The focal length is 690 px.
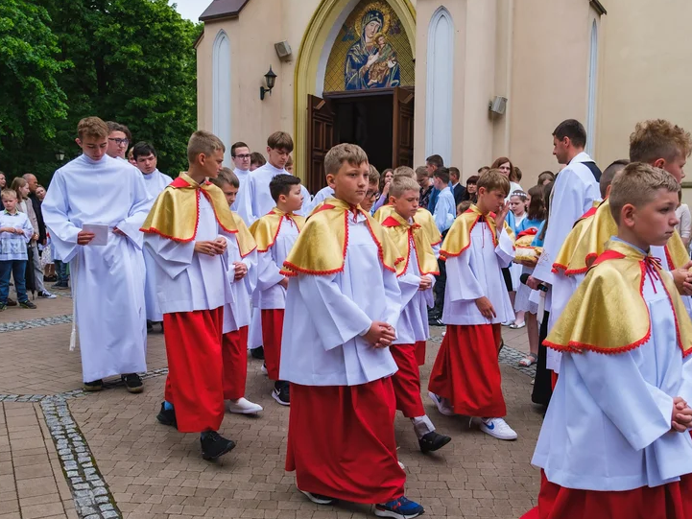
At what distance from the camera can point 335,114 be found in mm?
15383

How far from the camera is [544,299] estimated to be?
5578 millimetres

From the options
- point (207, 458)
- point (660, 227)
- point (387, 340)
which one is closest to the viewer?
point (660, 227)

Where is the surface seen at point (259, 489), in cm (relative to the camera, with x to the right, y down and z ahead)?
(-51, 138, 409)

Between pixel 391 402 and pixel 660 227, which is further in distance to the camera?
pixel 391 402

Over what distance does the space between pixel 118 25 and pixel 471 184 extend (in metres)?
22.7

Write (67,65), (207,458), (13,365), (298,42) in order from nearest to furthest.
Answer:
(207,458)
(13,365)
(298,42)
(67,65)

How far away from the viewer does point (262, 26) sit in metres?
14.8

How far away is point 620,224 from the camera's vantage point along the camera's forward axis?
275 cm

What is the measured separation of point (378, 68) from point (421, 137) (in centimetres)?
278

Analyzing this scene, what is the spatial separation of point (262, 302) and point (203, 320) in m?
1.73

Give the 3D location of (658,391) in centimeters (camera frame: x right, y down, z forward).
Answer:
(115, 49, 246)

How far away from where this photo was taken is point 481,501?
3.89m

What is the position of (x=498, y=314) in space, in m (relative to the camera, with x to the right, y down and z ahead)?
(1.18, 0.42, 5.24)

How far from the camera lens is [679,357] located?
8.45 feet

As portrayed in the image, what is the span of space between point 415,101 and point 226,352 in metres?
8.47

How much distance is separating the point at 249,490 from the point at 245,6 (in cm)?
1262

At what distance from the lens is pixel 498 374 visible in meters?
5.06

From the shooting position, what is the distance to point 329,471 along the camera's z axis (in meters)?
3.76

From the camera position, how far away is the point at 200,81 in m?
15.5

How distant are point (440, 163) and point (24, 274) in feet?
23.3

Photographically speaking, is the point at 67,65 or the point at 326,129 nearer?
the point at 326,129

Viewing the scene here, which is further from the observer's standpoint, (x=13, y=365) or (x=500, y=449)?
(x=13, y=365)
